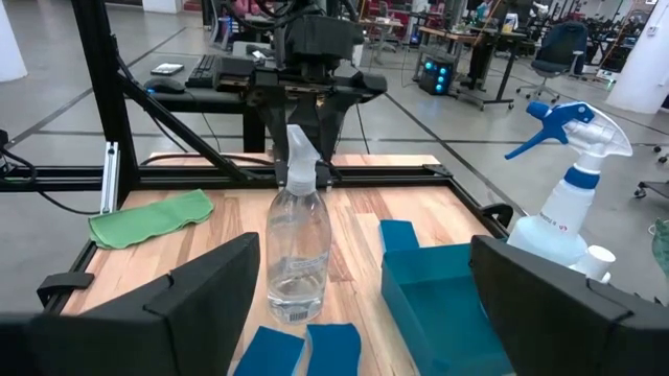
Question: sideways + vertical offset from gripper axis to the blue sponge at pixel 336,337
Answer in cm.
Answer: left 1 cm, down 28 cm

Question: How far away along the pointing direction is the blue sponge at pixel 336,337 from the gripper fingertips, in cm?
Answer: 25 cm

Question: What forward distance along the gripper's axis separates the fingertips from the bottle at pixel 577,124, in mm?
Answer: 281 mm

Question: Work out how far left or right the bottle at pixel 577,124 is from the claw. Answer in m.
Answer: right 0.26 m

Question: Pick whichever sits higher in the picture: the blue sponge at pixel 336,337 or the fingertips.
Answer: the fingertips

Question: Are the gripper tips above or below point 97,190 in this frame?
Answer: below

